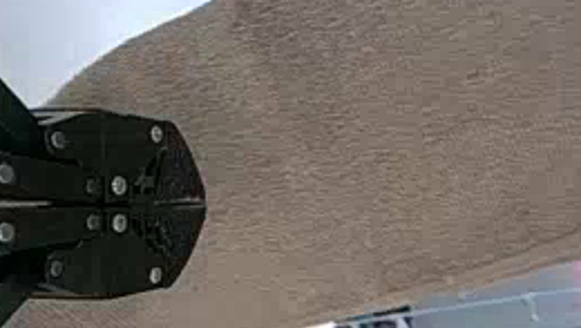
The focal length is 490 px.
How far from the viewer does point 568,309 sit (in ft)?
6.452

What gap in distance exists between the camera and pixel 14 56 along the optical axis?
28.3cm

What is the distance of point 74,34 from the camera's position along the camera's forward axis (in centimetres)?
33.1

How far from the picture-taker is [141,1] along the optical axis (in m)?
0.407

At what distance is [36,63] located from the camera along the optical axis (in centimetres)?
29.4

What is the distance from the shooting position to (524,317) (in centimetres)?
205.0

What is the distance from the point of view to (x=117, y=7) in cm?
37.7

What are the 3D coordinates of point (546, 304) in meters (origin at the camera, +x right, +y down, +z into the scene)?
(1.169, 0.644, 2.034)

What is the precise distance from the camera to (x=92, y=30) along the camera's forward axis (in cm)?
34.6

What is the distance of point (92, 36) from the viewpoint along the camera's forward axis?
0.344 metres
